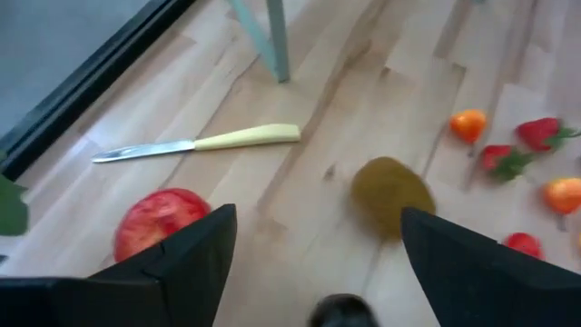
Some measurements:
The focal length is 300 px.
With a dark bar growing down from the image's top, would the cream-handled knife seen at column 197, row 143 stay uncovered longer than the fuzzy brown kiwi seen at column 390, row 193?
(A) yes
(B) no

(B)

If each object's y is its pixel distance from the top edge of the image, which is farther from zero, the red apple seen at column 161, row 221 or the cream-handled knife seen at column 197, row 143?
(A) the cream-handled knife
(B) the red apple

(B)

To push the fuzzy brown kiwi seen at column 390, row 193 closer to the cream-handled knife seen at column 197, row 143, which way in the camera image should the gripper shove it, right or left?
(A) right
(B) left

(B)

The fuzzy brown kiwi seen at column 390, row 193 would vanish from the frame earliest under a pan in which direction, right or left?
(A) right
(B) left

(B)

